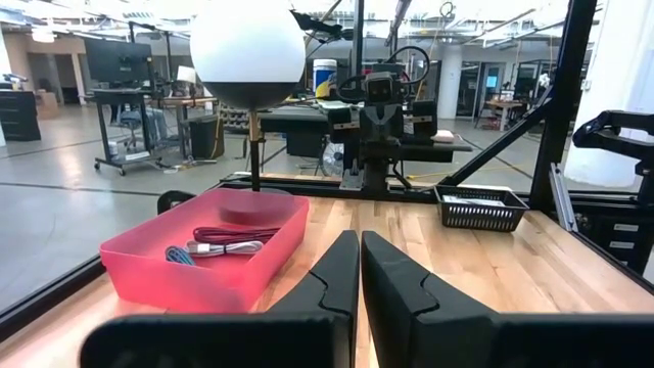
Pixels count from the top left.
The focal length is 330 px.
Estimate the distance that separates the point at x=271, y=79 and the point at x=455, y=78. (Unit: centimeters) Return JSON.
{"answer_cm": 459}
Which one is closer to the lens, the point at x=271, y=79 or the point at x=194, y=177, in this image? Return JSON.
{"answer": "point at x=271, y=79"}
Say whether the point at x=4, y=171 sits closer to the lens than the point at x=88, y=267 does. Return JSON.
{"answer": false}
